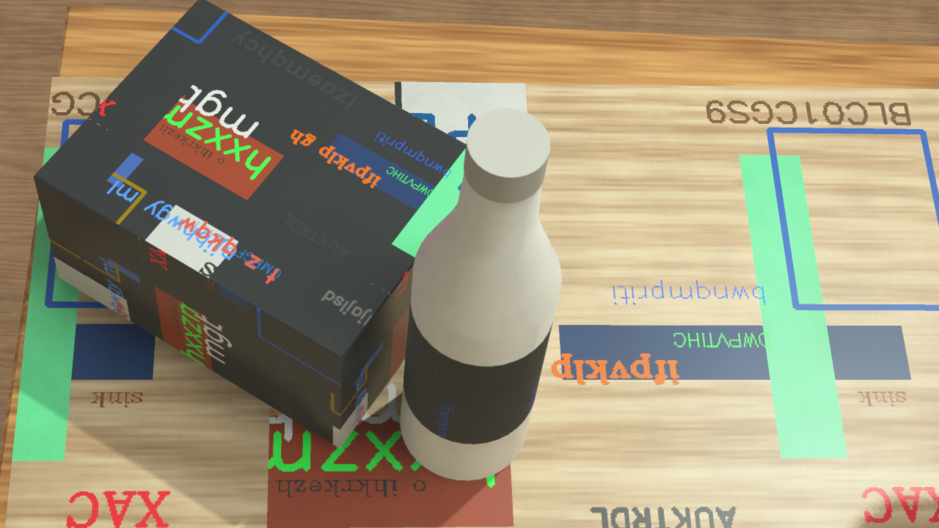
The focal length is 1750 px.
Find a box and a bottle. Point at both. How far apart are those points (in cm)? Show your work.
Box: at (254, 215), depth ≈ 76.7 cm
Bottle: at (482, 307), depth ≈ 67.9 cm
Difference across the image ≈ 10.6 cm
Depth difference = 76.7 − 67.9 = 8.8 cm
Distance = √(difference across the image² + depth difference²) = √(10.6² + 8.8²) = 13.8 cm
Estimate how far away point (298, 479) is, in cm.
80.2
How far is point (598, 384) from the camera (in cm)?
83.8
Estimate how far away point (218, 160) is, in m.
0.78
